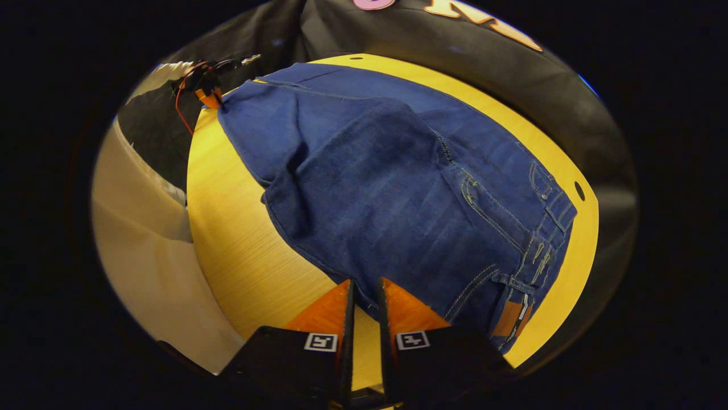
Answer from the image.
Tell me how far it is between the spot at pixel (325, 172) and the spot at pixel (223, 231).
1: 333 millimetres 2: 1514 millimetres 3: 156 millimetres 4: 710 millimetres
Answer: 3
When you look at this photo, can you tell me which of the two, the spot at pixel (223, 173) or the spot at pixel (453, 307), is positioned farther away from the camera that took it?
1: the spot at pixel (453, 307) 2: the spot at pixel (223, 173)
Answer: 2
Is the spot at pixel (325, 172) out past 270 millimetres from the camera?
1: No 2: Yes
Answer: 1
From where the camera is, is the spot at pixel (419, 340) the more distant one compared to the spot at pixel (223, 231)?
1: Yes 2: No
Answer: 2
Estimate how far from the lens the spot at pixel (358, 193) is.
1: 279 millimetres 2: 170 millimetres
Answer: 2
